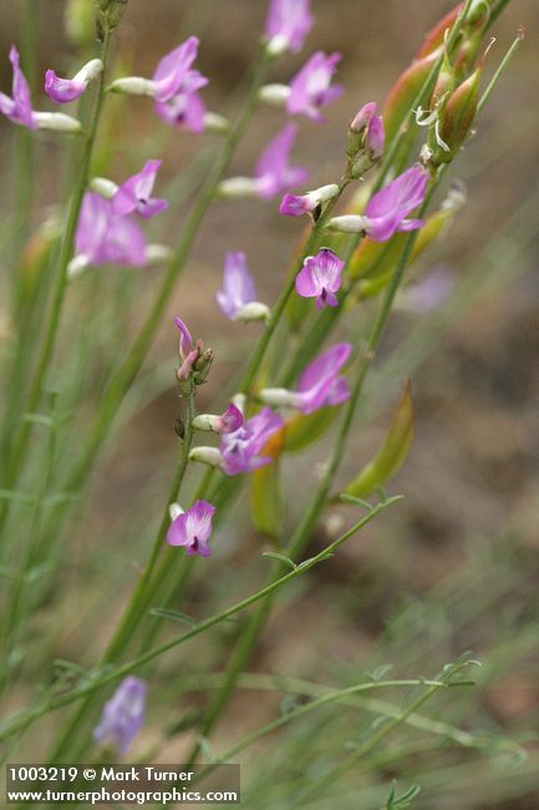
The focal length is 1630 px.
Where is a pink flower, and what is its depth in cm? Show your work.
Location: (179, 87)
Edges: (179, 45), (181, 126)
Size in pixels = √((181 − 179)² + (126 − 45)²) = 81 px
Actual size ≈ 1.4 cm
Depth = focal length × actual size / size in pixels = 1630 × 1.4 / 81 = 28.2 cm
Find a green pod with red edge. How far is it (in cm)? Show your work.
Location: (387, 450)
Edges: (362, 496), (408, 380)
Size in pixels = √((408 − 362)² + (496 − 380)²) = 125 px
Actual size ≈ 2.2 cm
Depth = focal length × actual size / size in pixels = 1630 × 2.2 / 125 = 28.7 cm
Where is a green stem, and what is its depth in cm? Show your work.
Location: (166, 289)
Edges: (72, 487), (267, 54)
Size in pixels = √((267 − 72)² + (487 − 54)²) = 475 px
Actual size ≈ 9.7 cm
Depth = focal length × actual size / size in pixels = 1630 × 9.7 / 475 = 33.3 cm
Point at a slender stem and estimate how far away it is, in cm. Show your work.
Location: (318, 501)
Edges: (193, 760), (437, 177)
Size in pixels = √((437 − 193)² + (760 − 177)²) = 632 px
Actual size ≈ 11.4 cm
Depth = focal length × actual size / size in pixels = 1630 × 11.4 / 632 = 29.4 cm
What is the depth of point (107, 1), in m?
0.245
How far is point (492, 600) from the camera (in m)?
0.434
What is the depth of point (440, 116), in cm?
24.8
